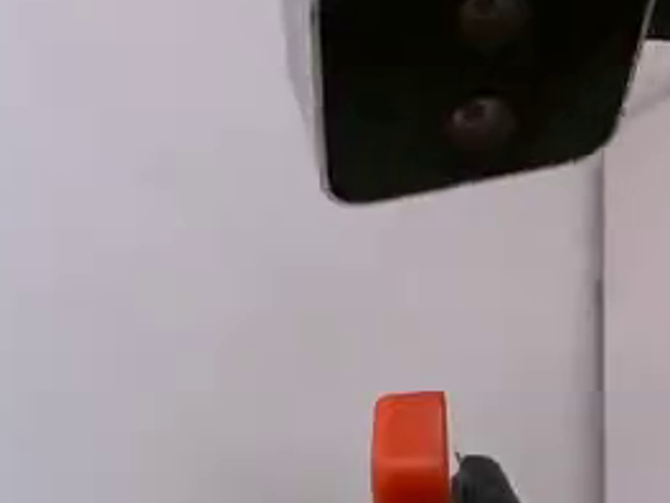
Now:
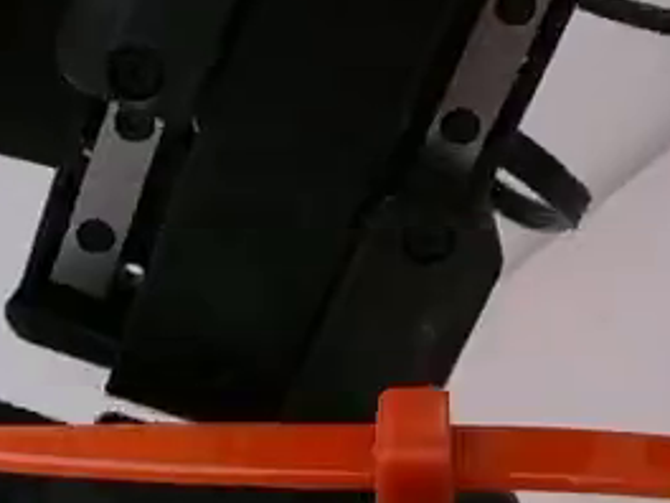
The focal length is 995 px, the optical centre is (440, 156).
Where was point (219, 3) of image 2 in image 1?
moved
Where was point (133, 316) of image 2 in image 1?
moved
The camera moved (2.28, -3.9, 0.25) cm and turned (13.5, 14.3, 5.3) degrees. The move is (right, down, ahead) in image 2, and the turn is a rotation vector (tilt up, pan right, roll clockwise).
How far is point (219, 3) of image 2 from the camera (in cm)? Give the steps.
Same point in image 1: it moved, so can't triangulate
Estimated depth ≈ 13.3 cm
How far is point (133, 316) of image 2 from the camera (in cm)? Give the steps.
Same point in image 1: it moved, so can't triangulate
Estimated depth ≈ 15.5 cm
